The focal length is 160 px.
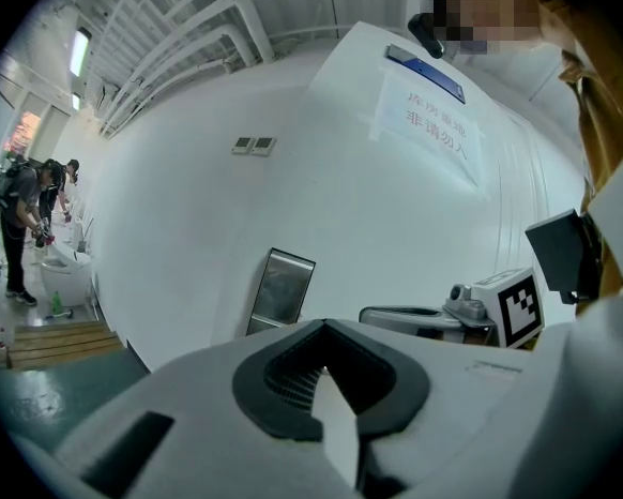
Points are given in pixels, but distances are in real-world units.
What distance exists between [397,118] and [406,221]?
224 millimetres

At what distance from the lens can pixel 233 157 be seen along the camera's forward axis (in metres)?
0.248

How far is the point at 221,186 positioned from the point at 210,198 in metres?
0.028

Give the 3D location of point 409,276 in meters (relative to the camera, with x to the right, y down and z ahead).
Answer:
(0.168, 0.048, 0.250)

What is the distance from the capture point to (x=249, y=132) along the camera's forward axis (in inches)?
9.80

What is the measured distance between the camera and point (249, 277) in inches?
9.43

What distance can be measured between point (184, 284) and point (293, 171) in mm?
272

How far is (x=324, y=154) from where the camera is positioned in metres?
0.249

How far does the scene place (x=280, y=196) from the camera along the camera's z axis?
0.811 feet

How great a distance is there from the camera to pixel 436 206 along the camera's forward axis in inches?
9.96

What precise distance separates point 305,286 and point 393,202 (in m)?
0.201

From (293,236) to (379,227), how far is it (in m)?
0.139

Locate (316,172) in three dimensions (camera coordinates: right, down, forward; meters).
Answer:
(0.007, -0.126, 0.249)

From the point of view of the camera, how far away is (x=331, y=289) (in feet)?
0.807

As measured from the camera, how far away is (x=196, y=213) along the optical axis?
0.246 m

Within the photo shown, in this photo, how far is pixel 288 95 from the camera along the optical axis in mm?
249

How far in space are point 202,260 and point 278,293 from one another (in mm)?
143

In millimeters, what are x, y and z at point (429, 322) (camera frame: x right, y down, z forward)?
(103, 66, 116)
